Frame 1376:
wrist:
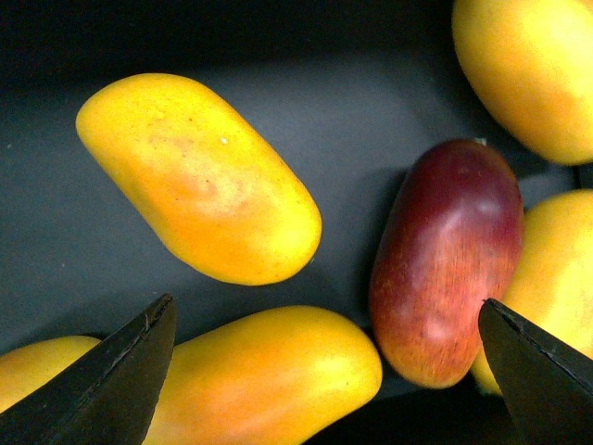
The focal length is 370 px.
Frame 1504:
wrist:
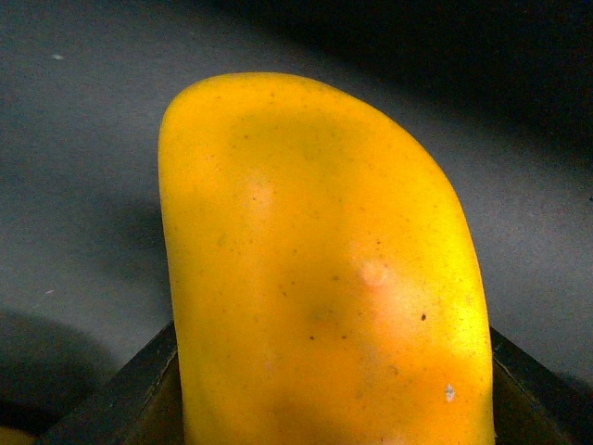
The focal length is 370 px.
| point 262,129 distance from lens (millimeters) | 66 |
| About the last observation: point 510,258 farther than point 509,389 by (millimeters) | 59 |
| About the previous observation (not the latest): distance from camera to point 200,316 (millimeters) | 196 |
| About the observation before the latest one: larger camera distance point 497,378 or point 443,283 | point 443,283 |
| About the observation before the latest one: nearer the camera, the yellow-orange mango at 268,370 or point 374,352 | yellow-orange mango at 268,370 |
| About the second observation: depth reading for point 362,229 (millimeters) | 62 |
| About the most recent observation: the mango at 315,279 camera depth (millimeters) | 61 |
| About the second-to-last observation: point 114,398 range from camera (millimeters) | 71 |
